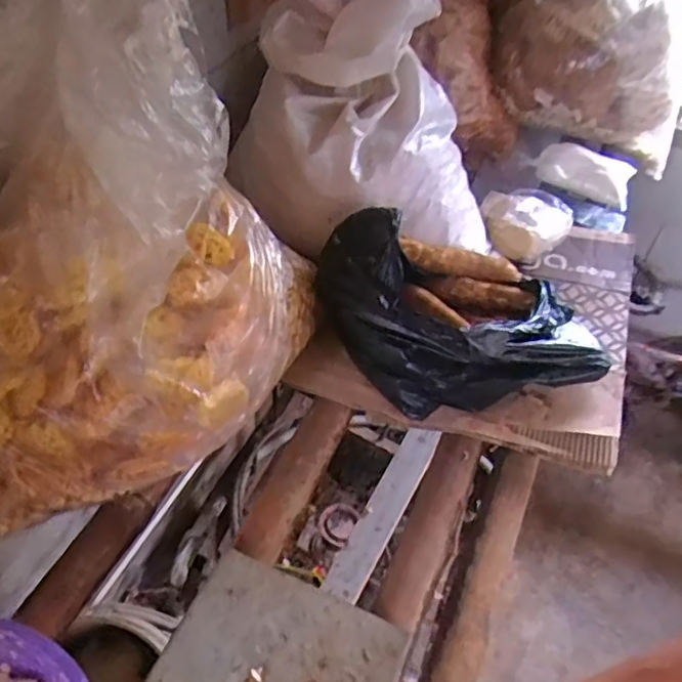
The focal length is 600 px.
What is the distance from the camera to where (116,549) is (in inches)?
25.09

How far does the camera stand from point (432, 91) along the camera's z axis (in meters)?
0.879

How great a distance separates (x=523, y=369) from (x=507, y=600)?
1024 millimetres

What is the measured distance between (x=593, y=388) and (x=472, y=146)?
60.9 cm

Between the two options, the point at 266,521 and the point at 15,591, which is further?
the point at 15,591

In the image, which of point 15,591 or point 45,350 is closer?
point 45,350

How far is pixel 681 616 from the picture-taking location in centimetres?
145.8

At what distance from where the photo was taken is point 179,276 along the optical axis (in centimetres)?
58.3

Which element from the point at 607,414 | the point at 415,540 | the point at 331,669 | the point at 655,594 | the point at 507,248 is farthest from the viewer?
the point at 655,594

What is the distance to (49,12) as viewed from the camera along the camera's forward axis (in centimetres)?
43.0

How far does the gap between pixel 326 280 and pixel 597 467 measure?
0.385 metres

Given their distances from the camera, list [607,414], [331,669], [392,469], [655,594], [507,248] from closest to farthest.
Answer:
1. [331,669]
2. [607,414]
3. [507,248]
4. [392,469]
5. [655,594]

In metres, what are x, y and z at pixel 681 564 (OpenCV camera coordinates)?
(0.875, 0.575, 1.555)

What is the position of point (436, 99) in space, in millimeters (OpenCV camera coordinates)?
(140, -354, 887)

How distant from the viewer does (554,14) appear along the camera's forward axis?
105.6 cm

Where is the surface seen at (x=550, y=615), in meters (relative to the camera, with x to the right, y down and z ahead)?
(0.511, 0.671, 1.476)

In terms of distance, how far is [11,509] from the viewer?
639 millimetres

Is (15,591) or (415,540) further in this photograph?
(15,591)

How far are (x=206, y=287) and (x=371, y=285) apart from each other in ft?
0.715

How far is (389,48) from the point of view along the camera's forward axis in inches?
31.91

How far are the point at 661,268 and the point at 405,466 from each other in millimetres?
1013

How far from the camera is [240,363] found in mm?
572

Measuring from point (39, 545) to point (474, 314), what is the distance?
0.855 metres
